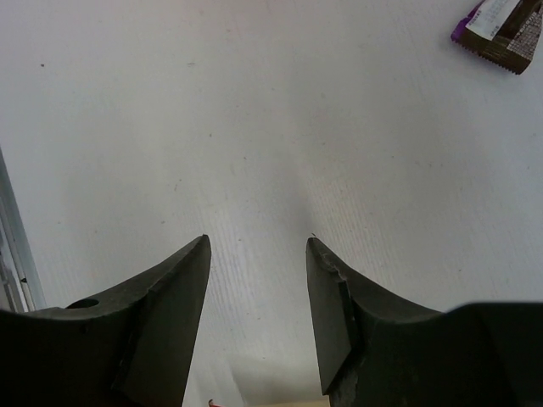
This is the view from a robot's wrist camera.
Could you estimate how far the grey rail at (12,254) is from the fingertips of the gripper? Reply in plain English.
Answer: Measured from the fingertips, the grey rail at (12,254) is 299 mm away.
depth of the dark brown wrapped sweet at (501,24)
Reply in plain English.
Answer: In this image, the depth of the dark brown wrapped sweet at (501,24) is roughly 244 mm.
Could you work out how far sideways the hand has to go to line up with the dark brown wrapped sweet at (501,24)? Reply in plain English.
Answer: Lining my fingers up with the dark brown wrapped sweet at (501,24) takes a sideways move of 175 mm to the right.
